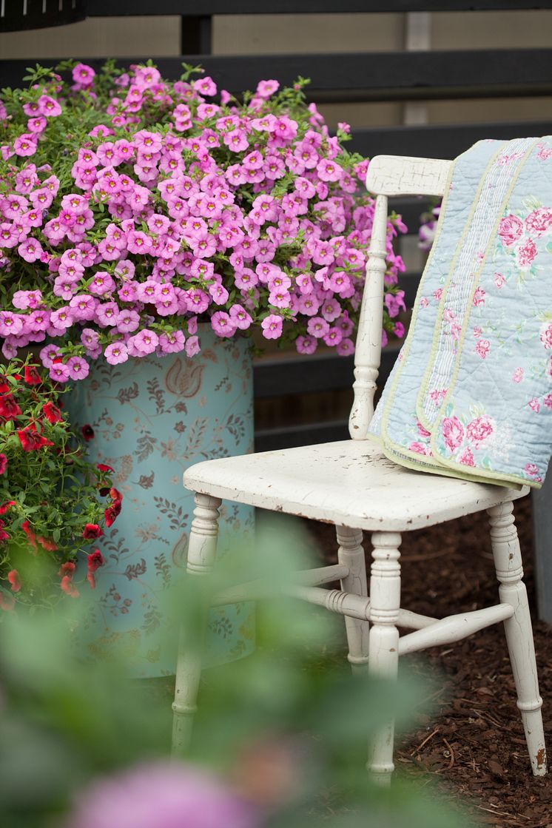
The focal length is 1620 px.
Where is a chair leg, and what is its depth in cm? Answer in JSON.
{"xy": [517, 631], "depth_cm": 271.0}
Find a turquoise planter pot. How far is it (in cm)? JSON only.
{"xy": [156, 496], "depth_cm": 304.5}
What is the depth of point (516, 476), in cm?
255.5
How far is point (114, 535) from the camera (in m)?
3.050
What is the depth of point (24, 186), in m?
2.874
